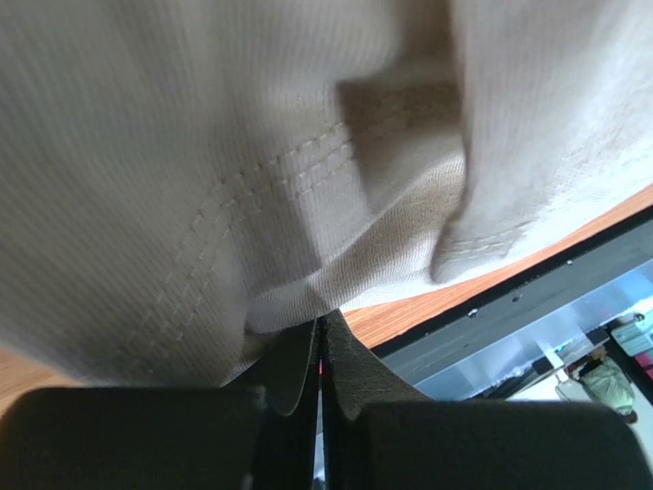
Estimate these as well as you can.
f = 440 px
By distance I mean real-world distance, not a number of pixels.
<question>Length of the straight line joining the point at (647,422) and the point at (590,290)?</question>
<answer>417.4 centimetres</answer>
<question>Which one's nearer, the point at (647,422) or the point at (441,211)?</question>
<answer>The point at (441,211)</answer>
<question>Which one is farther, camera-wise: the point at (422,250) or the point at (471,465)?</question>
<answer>The point at (422,250)</answer>
